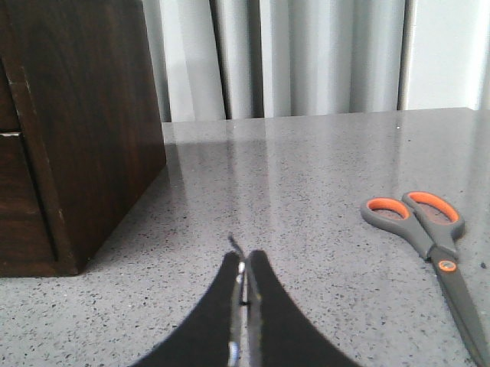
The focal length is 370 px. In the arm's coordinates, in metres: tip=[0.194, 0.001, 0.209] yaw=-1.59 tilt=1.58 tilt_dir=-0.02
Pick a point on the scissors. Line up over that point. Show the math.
Scissors: pixel (429, 229)
Going straight down, the gripper lands: below the image
Error right in the image ≈ 0.134 m
Error up in the image ≈ 0.165 m
Image right, in the arm's axes = (cos(yaw), sin(yaw)) = (cos(-1.59), sin(-1.59)) = (-0.019, -1.000)
Image up, in the arm's axes = (-sin(yaw), cos(yaw)) = (1.000, -0.019)
Move = error right * image right + error up * image up = 0.134 * (-0.019, -1.000) + 0.165 * (1.000, -0.019) = (0.162, -0.137) m
Goal = tip + move = (0.194, 0.001) + (0.162, -0.137) = (0.356, -0.136) m
Distance to move = sqrt(0.162^2 + (-0.137)^2) = 0.212 m
Lined up before the move (within 0.02 m)? 0.212 >= 0.02, so no
